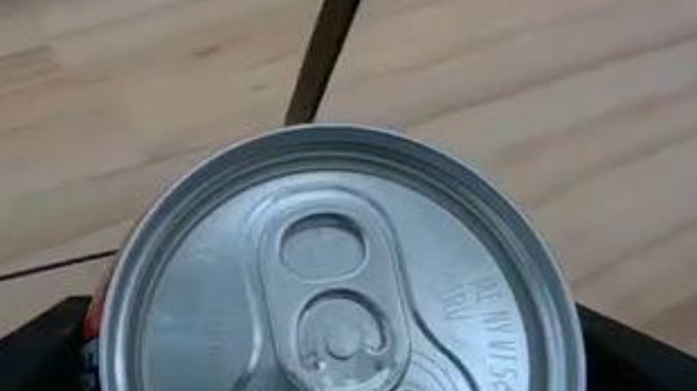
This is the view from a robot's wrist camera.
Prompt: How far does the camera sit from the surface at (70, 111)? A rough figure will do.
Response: 297 mm

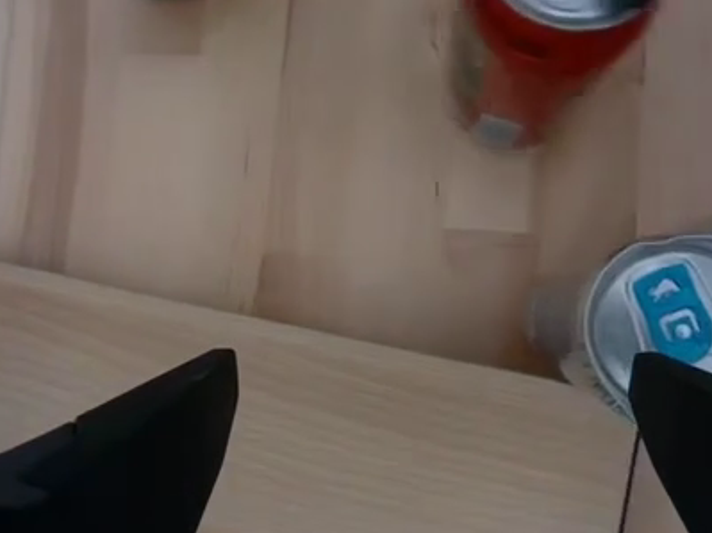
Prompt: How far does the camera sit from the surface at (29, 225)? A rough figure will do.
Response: 328 mm

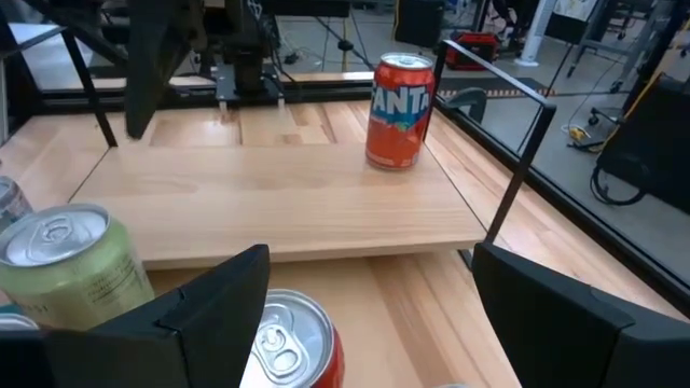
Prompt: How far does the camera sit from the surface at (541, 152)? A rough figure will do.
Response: 2320 mm

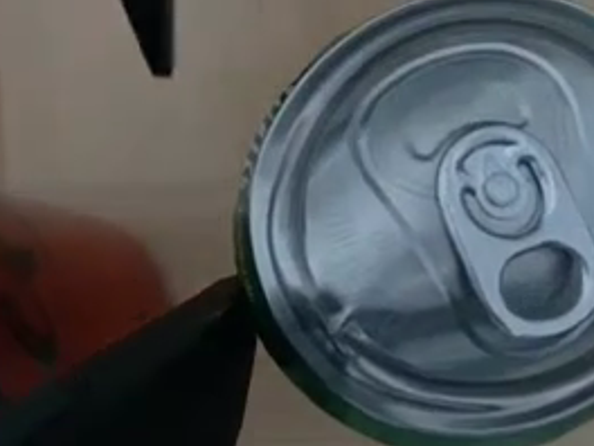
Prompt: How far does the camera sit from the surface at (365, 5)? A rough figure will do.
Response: 261 mm

